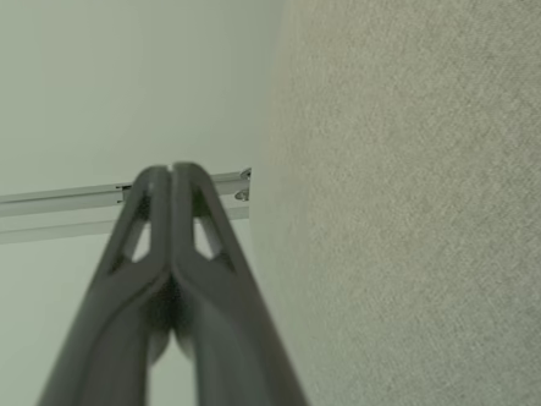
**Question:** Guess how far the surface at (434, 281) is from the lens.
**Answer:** I'd estimate 29.6cm.

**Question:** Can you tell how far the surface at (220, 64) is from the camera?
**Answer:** The depth is 99.7cm.

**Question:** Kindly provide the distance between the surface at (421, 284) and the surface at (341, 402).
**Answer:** Approximately 15.5cm.

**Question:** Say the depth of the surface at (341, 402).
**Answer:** I'd estimate 42.8cm.

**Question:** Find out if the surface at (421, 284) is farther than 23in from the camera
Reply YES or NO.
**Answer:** NO.

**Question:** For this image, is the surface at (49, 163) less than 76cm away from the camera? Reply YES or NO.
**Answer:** NO.

